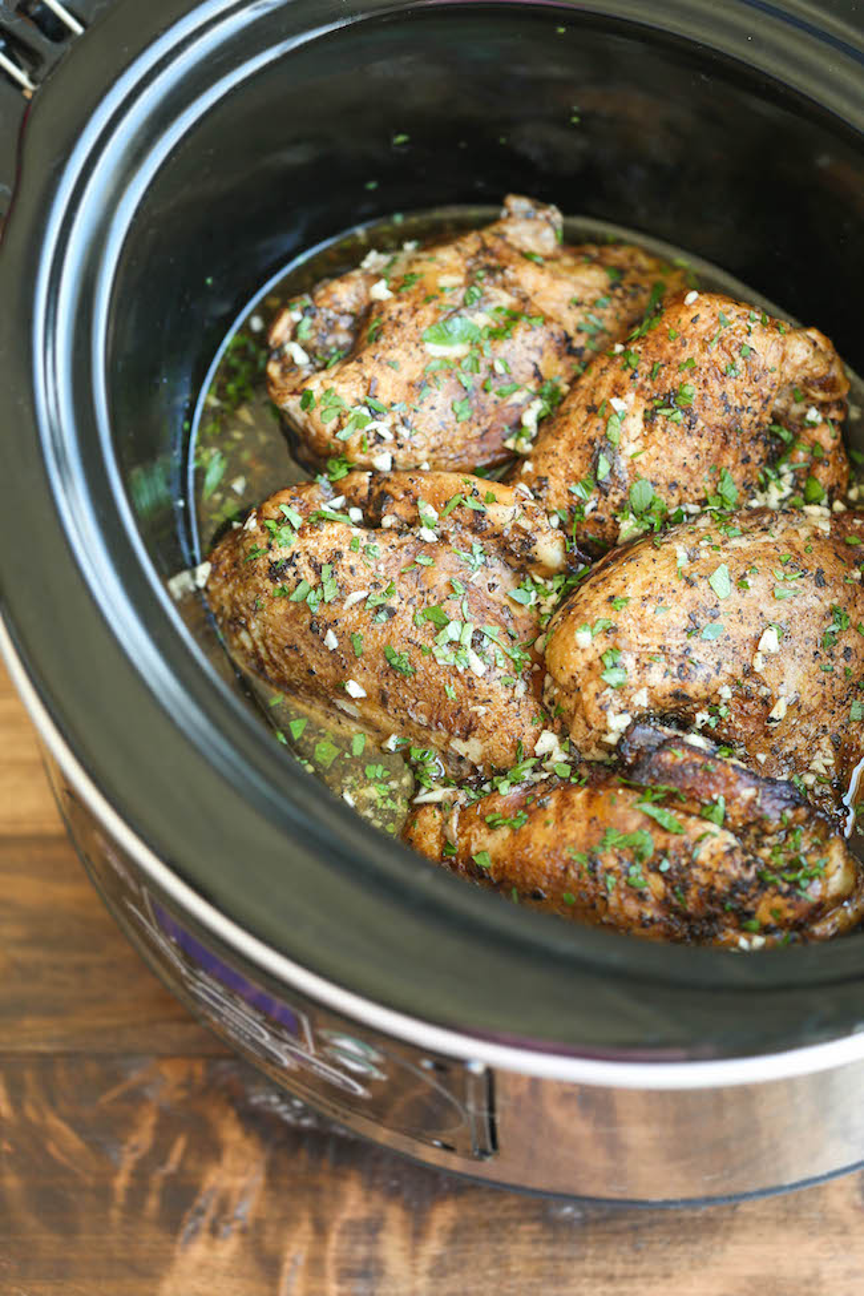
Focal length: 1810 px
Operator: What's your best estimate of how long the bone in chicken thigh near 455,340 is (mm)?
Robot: 120
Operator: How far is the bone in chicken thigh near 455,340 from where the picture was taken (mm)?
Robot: 526
